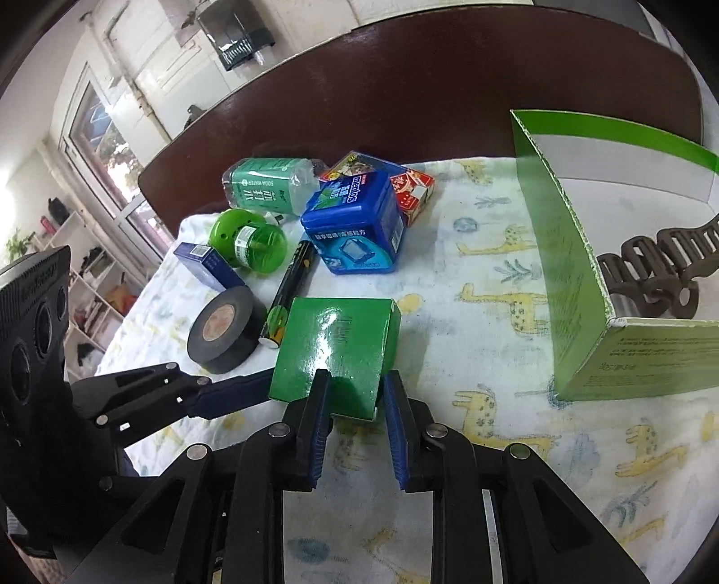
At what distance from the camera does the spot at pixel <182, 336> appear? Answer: Around 0.239 m.
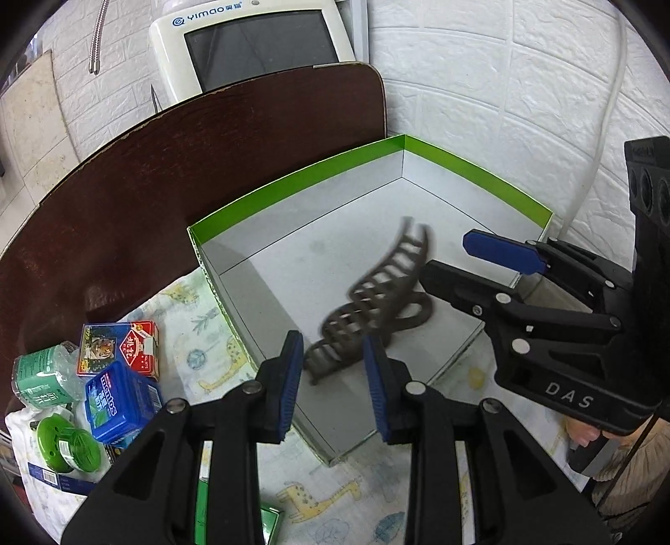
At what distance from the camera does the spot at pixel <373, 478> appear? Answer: Around 0.124 m.
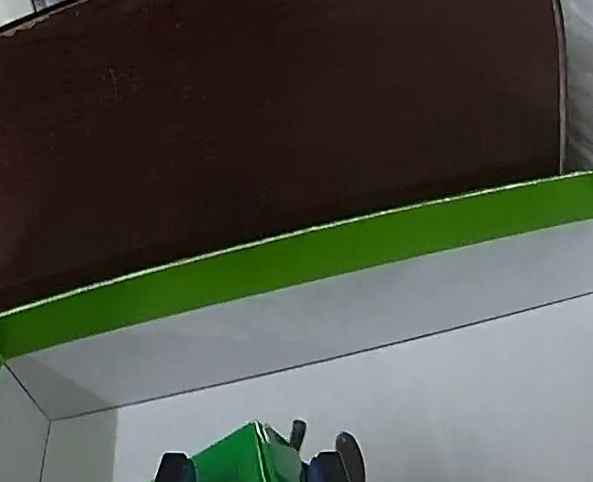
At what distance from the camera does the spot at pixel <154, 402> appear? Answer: Around 0.232 m.
